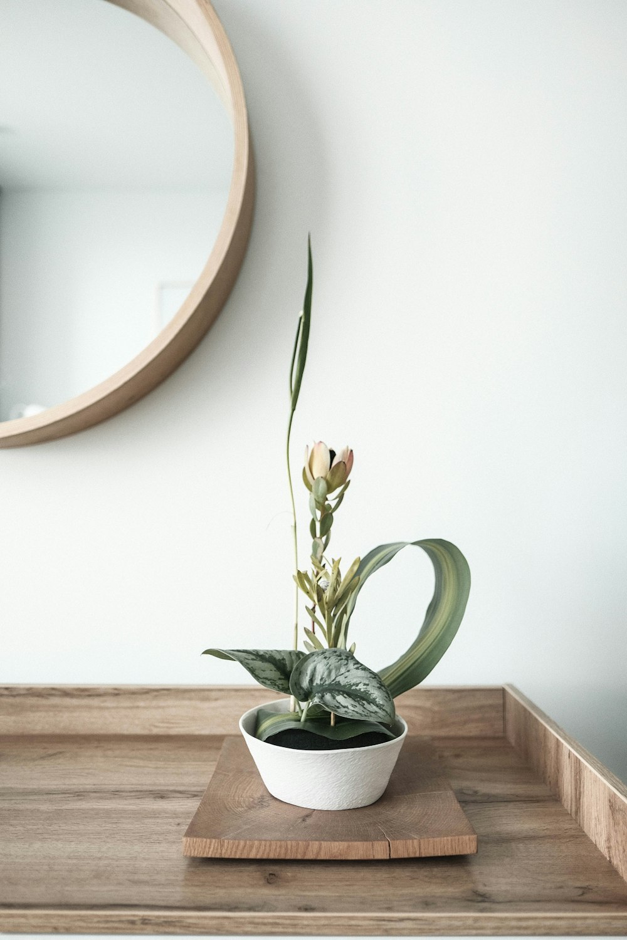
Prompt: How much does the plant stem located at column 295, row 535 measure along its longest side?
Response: about 279 millimetres

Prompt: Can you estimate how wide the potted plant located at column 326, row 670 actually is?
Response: about 216 millimetres

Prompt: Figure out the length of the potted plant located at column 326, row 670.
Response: about 501 millimetres

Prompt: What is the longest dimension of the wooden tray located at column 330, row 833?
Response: about 228 millimetres

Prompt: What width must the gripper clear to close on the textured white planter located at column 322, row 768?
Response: about 120 millimetres

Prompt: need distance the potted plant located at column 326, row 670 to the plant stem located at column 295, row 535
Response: about 154 millimetres

